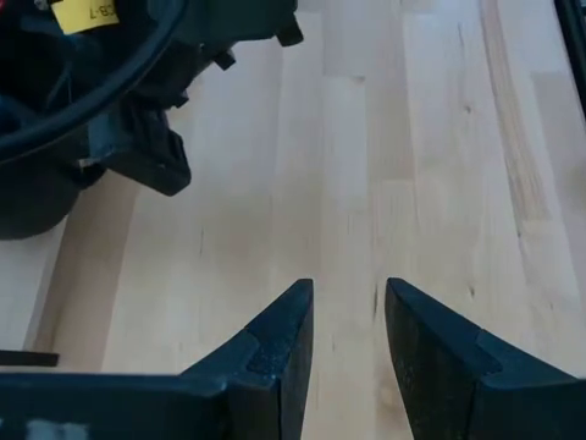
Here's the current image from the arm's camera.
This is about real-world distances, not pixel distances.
The estimated distance from point (524, 346) to point (165, 67) is 356 mm.
In this image, the depth of point (387, 132) is roughly 422 mm.
The front-to-back separation from point (165, 67) back to point (514, 40) is 227 mm.
The real-world distance between point (514, 40) and point (108, 348) is approximately 551 mm.
The distance separating point (387, 132) and point (392, 155) is roughly 29 mm.
The range from the camera to point (108, 348) is 355 mm.
Ranking point (524, 346) and point (392, 155) by depth, the farther comes out as point (392, 155).
The image puts point (302, 91) at a depth of 448 mm.
